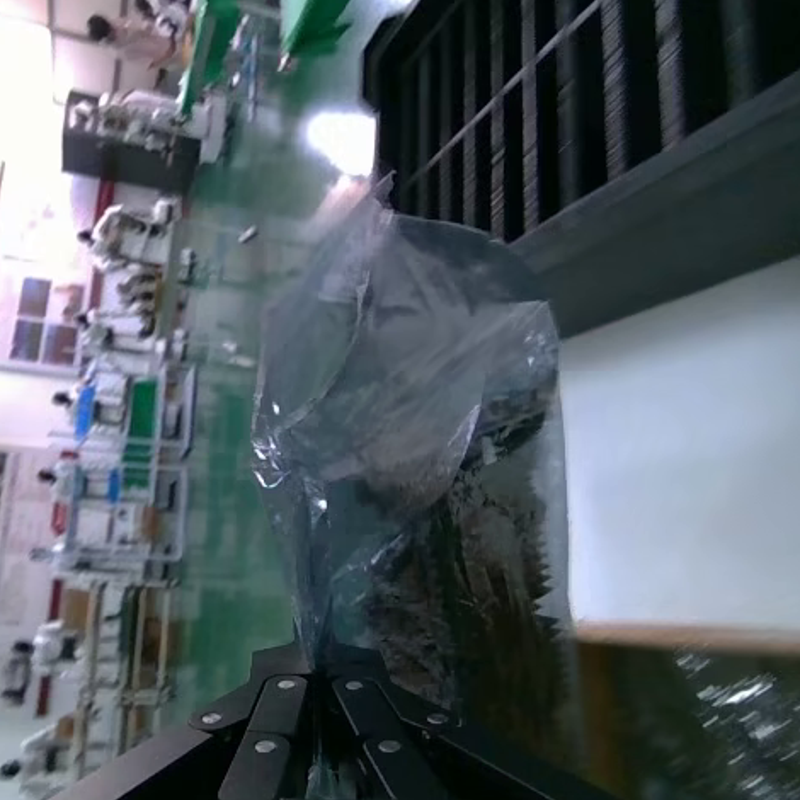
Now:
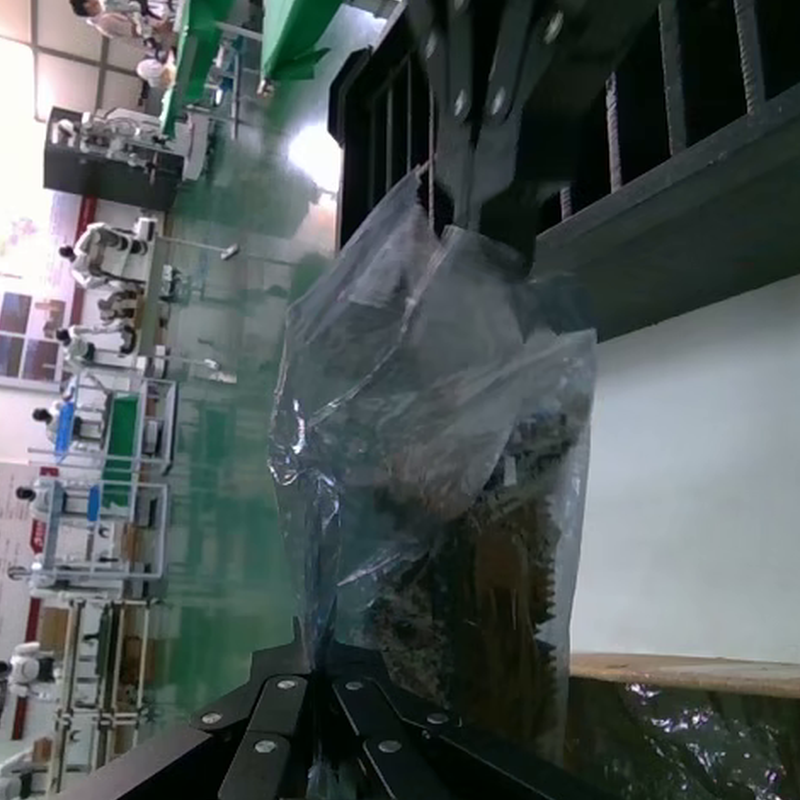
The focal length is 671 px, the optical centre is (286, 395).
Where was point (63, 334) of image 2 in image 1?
[82, 318]
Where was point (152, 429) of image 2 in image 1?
[171, 413]
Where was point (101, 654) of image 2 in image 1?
[122, 634]
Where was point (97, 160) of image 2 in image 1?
[114, 144]
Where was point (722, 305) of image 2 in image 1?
[777, 269]
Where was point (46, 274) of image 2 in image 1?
[65, 259]
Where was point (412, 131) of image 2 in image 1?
[448, 99]
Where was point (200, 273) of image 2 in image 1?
[218, 256]
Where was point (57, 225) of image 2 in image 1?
[75, 209]
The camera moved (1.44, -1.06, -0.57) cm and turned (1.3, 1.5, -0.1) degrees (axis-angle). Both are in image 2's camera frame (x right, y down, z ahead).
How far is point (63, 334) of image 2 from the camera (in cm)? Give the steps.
Same point in image 1: (82, 318)
Lens distortion: small
Corrected for the turn = (82, 318) rotated by (-1.3, -1.5, 0.1) degrees = (63, 332)
Parallax in y = 332 − 334 = -2 px, too small to triangulate
Depth by eye ≈ 720.9 cm
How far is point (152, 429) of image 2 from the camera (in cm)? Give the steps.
Same point in image 1: (171, 413)
Lens distortion: small
Corrected for the turn = (171, 413) rotated by (-1.3, -1.5, 0.1) degrees = (153, 428)
Parallax in x = 153 − 152 = 1 px, too small to triangulate
Depth by eye ≈ 700.2 cm
